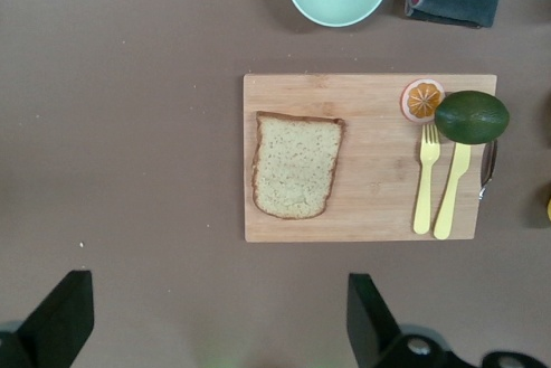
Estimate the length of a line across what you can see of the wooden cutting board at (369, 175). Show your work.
Physical span: about 23.7 cm
Edge pixels: (369, 74), (369, 241)
Apparent span = 241 - 74 = 167 px
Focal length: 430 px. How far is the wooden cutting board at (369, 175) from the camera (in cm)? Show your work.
Distance from the camera = focal length * physical span / apparent span = 430 * 23.7 / 167 = 61.0 cm
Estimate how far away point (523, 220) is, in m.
0.621
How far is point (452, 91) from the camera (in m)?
0.557
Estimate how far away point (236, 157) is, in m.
0.595
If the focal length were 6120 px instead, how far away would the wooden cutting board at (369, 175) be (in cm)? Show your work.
Distance from the camera = focal length * physical span / apparent span = 6120 * 23.7 / 167 = 868.5 cm
